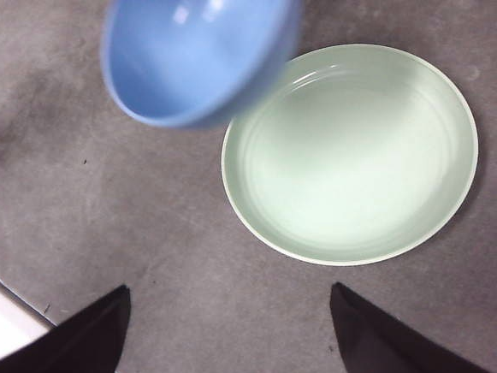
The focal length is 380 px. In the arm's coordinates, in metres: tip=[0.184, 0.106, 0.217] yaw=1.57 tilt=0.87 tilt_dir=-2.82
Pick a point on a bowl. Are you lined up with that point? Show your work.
Bowl: pixel (193, 56)
Going straight down, the gripper lands at: (319, 348)
Error right in the image ~ -0.070 m
Error up in the image ~ 0.224 m
Image right, in the arm's axes = (cos(yaw), sin(yaw)) = (cos(1.57), sin(1.57)) = (0.001, 1.000)
Image up, in the arm's axes = (-sin(yaw), cos(yaw)) = (-1.000, 0.001)
Move = error right * image right + error up * image up = -0.070 * (0.001, 1.000) + 0.224 * (-1.000, 0.001) = (-0.224, -0.070) m
New position = tip + move = (0.184, 0.106) + (-0.224, -0.070) = (-0.040, 0.036) m
Length of the move = sqrt((-0.224)**2 + (-0.070)**2) = 0.235 m
Lined up (within 0.02 m)? 0.235 >= 0.02, so no
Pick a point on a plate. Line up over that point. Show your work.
Plate: pixel (352, 154)
Going straight down, the gripper lands at: (319, 348)
Error right in the image ~ 0.044 m
Error up in the image ~ 0.156 m
Image right, in the arm's axes = (cos(yaw), sin(yaw)) = (cos(1.57), sin(1.57)) = (0.001, 1.000)
Image up, in the arm's axes = (-sin(yaw), cos(yaw)) = (-1.000, 0.001)
Move = error right * image right + error up * image up = 0.044 * (0.001, 1.000) + 0.156 * (-1.000, 0.001) = (-0.156, 0.044) m
New position = tip + move = (0.184, 0.106) + (-0.156, 0.044) = (0.028, 0.150) m
Length of the move = sqrt((-0.156)**2 + 0.044**2) = 0.162 m
Already lined up (within 0.02 m)? 0.162 >= 0.02, so no
